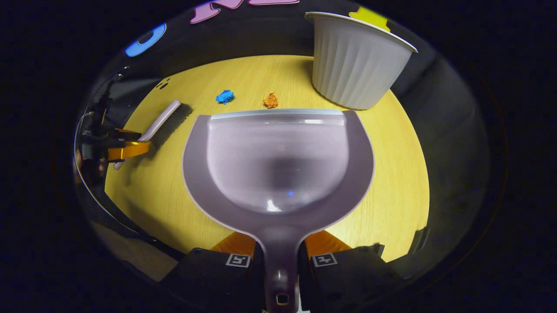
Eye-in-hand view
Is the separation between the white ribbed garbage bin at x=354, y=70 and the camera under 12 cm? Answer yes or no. no
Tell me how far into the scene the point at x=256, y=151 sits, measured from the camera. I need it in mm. The point at x=256, y=151 sits about 170 mm away.
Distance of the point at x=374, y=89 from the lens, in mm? I'd estimate 178 mm.
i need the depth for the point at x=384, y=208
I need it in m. It's roughly 0.176 m from the lens.
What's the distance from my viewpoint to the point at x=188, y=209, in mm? Looks like 200 mm.
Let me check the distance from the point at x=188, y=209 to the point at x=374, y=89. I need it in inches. ~16.6 in
